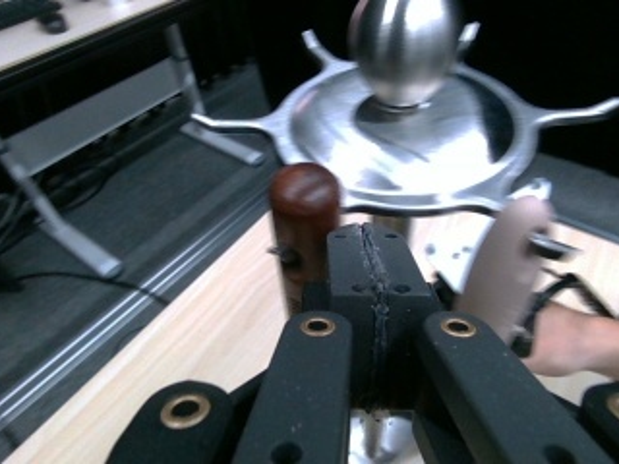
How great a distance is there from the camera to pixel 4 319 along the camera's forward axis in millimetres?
1414

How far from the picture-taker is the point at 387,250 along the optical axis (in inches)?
3.72

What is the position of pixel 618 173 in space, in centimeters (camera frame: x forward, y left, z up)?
(137.4, -104.7, 20.0)

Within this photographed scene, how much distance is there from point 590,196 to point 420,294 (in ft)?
5.582

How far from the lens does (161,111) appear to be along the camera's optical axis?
2243 mm

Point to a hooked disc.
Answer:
(418, 136)

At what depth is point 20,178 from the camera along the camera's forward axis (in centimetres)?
143.6

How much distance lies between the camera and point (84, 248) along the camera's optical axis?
1.554 m

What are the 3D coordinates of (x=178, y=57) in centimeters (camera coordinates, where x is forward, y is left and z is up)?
(172.2, 52.8, 71.2)

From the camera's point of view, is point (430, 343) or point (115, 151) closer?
point (430, 343)

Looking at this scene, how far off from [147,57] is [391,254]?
76.26 inches

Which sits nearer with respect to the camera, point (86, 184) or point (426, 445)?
point (426, 445)

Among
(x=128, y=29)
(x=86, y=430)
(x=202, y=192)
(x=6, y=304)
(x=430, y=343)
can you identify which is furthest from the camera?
(x=202, y=192)

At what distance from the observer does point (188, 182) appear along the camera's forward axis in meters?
1.822

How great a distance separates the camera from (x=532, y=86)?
134.4 cm

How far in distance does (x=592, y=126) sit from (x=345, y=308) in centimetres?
157.9

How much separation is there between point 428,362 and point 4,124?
6.096 feet

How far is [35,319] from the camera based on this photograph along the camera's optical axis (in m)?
1.403
